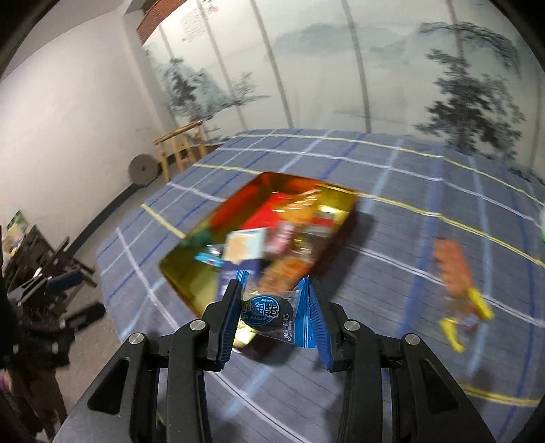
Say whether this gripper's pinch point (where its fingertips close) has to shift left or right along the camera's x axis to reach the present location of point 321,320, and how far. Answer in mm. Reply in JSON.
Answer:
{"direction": "right", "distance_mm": 20}

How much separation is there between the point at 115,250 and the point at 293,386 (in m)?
0.487

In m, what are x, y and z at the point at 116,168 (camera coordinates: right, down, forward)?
(-2.254, -0.899, 2.285)

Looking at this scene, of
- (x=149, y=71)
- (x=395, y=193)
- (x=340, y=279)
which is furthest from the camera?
(x=149, y=71)

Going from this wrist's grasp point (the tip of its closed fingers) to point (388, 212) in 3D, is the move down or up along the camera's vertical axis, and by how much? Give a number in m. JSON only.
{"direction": "up", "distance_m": 0.064}

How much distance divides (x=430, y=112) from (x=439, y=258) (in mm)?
880

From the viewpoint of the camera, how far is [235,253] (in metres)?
0.266

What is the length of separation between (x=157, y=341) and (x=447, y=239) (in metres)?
0.295

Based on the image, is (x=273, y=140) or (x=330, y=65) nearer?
(x=273, y=140)

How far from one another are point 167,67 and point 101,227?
2229 millimetres

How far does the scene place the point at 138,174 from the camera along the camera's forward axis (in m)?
2.499

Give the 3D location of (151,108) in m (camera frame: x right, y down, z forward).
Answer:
(-1.814, -1.816, 2.344)

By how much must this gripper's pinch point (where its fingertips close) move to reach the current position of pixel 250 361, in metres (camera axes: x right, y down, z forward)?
(-0.025, 0.097, 0.055)

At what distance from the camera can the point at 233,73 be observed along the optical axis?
115.7 cm

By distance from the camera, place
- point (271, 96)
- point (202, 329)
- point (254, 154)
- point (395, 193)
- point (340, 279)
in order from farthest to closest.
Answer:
point (271, 96) → point (254, 154) → point (395, 193) → point (340, 279) → point (202, 329)

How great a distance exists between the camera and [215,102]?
145.4 cm

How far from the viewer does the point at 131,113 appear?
2142 millimetres

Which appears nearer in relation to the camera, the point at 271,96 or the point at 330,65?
the point at 330,65

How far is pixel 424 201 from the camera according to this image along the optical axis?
27.1cm

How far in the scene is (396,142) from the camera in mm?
428

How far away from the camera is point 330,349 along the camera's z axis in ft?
0.218

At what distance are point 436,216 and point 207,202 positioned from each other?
425 mm

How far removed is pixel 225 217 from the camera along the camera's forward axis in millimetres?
320

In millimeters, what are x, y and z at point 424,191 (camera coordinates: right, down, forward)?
(258, -68, 287)

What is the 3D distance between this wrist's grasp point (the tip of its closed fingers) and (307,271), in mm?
71

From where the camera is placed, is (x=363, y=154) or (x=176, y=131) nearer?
(x=363, y=154)

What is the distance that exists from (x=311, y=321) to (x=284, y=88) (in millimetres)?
1280
